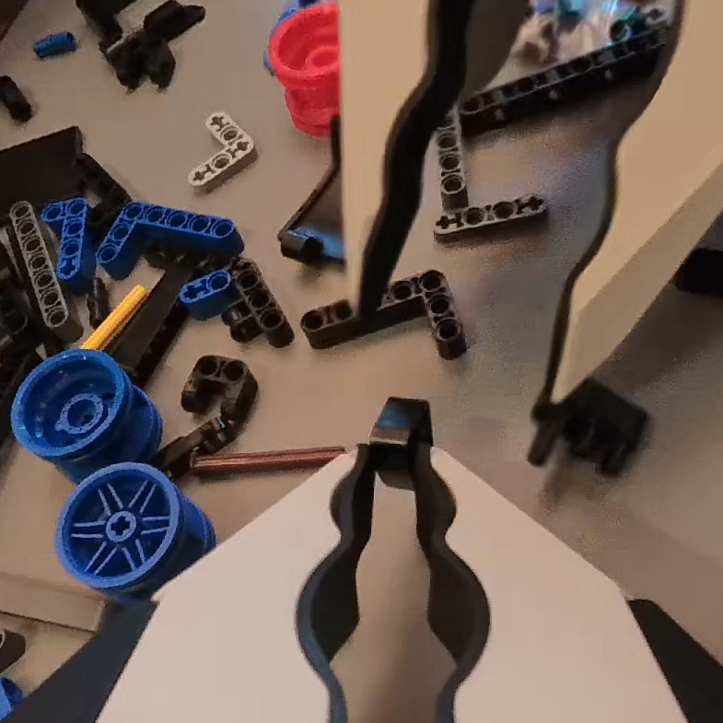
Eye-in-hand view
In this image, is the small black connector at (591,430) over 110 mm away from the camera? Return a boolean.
true

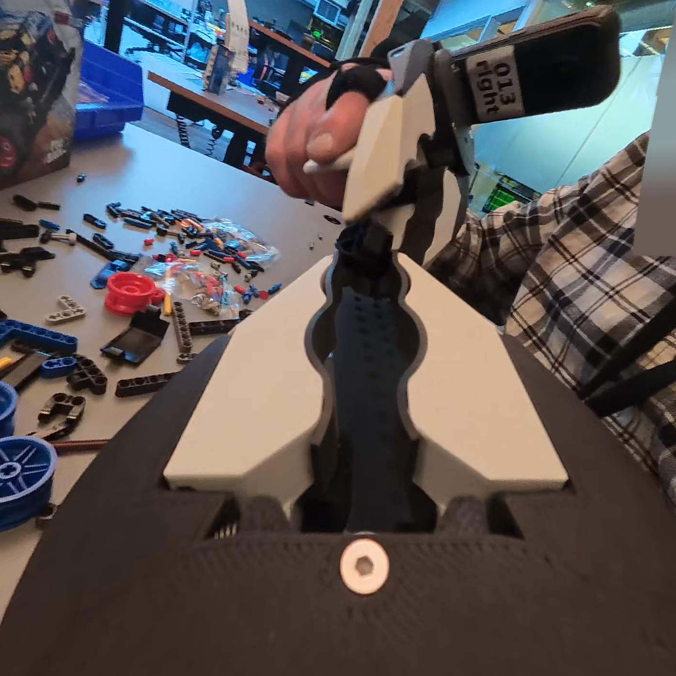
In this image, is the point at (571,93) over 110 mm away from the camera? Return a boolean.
true

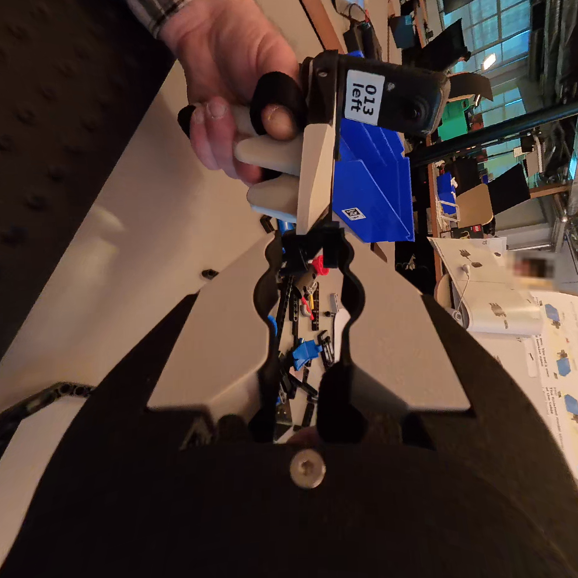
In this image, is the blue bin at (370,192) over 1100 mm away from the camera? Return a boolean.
false

